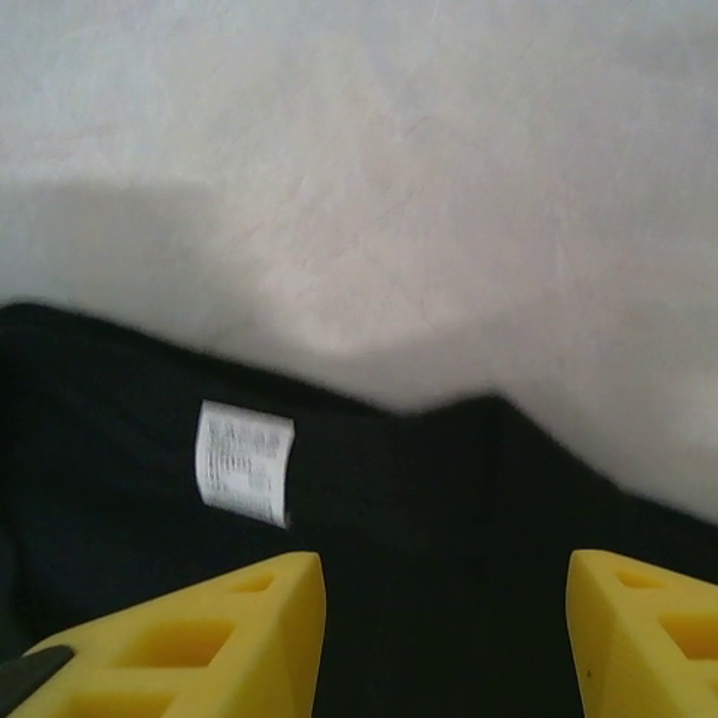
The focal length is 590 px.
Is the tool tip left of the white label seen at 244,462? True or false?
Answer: False
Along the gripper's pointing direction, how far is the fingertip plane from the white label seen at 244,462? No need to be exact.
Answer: 0.06m ahead.
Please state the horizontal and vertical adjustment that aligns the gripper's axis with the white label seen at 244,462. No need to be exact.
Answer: It's 0.05m left and 0.02m down in the gripper's frame.
